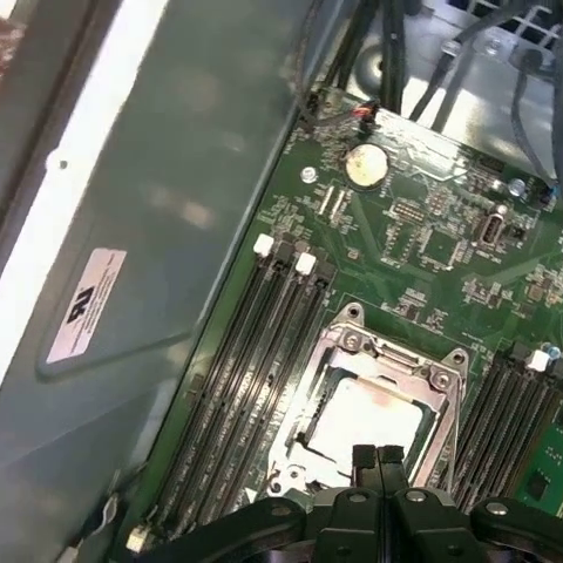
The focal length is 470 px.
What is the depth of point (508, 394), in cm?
22.2
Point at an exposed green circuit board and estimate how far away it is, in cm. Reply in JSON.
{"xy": [557, 282], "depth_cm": 22.6}
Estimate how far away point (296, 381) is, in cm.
22.4
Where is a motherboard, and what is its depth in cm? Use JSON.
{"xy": [416, 302], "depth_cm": 22.5}
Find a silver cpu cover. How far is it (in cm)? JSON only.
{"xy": [370, 389], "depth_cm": 21.8}
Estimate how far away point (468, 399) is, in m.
0.225
